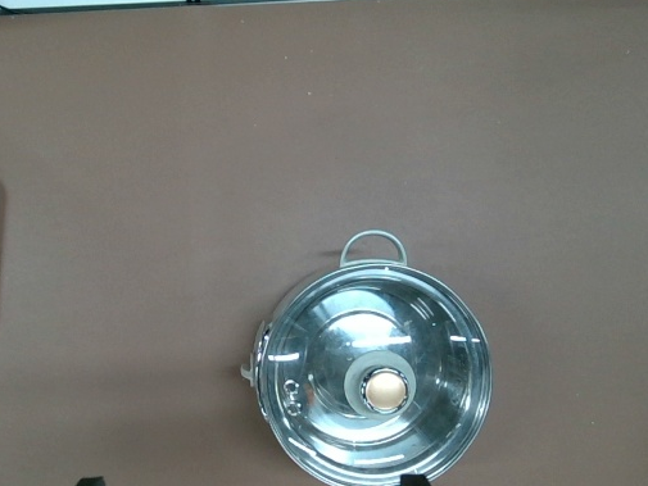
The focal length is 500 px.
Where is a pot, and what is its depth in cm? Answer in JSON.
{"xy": [367, 371], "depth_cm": 46.8}
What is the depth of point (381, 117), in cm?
63.3
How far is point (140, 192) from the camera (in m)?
0.64
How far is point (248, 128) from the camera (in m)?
0.63
